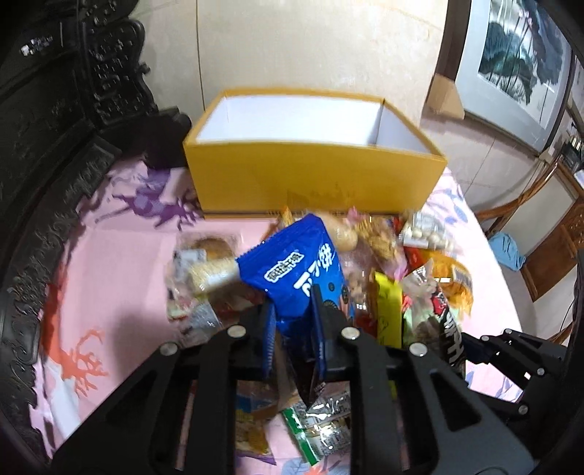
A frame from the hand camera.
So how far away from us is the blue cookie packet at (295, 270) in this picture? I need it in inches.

~4.8 inches

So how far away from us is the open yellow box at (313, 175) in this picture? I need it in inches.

~9.8 inches

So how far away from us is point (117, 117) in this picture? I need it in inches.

~10.7 inches

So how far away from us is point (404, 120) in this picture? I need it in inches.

~12.4 inches

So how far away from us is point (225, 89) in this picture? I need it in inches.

~13.7 inches

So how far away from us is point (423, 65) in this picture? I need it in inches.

~12.0 inches

